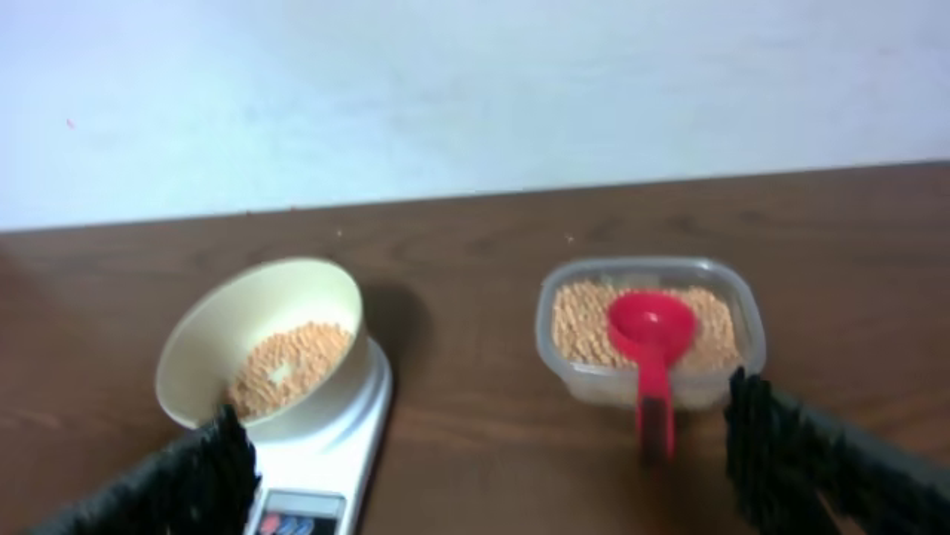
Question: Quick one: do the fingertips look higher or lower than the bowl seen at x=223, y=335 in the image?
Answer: lower

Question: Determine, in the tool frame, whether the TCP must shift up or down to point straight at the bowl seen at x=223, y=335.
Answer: down

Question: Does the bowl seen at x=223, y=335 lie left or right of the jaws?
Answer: left

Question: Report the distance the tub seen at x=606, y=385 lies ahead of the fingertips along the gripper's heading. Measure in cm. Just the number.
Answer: 20.7

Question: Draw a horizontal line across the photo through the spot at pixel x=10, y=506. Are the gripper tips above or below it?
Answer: above

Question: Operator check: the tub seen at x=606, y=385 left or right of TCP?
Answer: right

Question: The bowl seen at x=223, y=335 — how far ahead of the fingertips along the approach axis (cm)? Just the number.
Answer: 29.1

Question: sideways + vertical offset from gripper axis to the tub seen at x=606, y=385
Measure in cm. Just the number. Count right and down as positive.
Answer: (9.6, 15.1)

